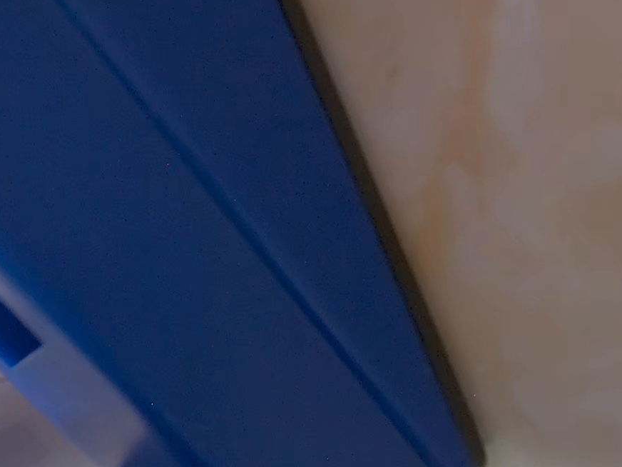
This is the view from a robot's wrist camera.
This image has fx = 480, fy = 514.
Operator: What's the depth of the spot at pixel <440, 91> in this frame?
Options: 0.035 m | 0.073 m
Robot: 0.073 m
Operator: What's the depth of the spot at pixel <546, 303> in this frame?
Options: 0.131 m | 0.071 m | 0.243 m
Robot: 0.071 m
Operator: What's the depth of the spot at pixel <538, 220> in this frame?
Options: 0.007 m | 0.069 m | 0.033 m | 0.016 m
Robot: 0.069 m
